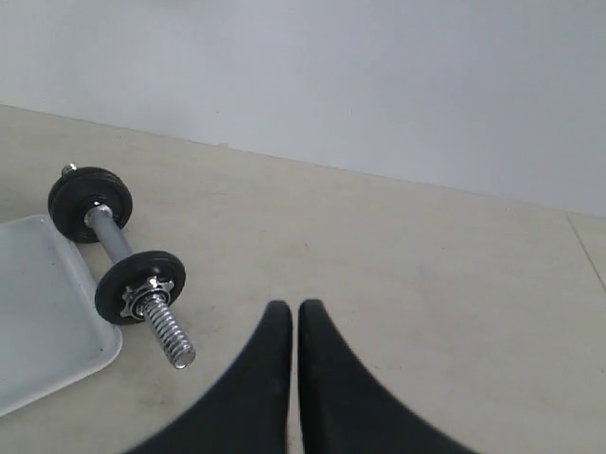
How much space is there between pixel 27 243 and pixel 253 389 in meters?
0.598

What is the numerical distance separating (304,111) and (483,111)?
27.5cm

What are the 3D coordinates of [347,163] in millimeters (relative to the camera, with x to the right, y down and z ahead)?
(80, -74, 804)

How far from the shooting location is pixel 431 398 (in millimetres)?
475

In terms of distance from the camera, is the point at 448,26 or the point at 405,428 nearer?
the point at 405,428

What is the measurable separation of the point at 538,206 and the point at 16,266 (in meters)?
0.773

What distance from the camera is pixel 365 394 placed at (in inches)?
2.88

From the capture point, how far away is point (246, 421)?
0.218 ft

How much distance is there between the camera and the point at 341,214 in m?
0.715

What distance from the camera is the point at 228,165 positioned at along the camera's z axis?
0.792 m

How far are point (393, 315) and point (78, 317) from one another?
0.352 metres

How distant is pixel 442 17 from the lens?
25.21 inches

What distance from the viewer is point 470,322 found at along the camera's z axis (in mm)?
566

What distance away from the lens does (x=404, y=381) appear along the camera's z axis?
488mm

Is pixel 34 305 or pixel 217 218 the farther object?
pixel 217 218

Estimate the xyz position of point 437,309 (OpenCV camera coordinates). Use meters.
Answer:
(0.167, 0.128, 0.576)

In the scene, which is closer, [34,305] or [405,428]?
[405,428]
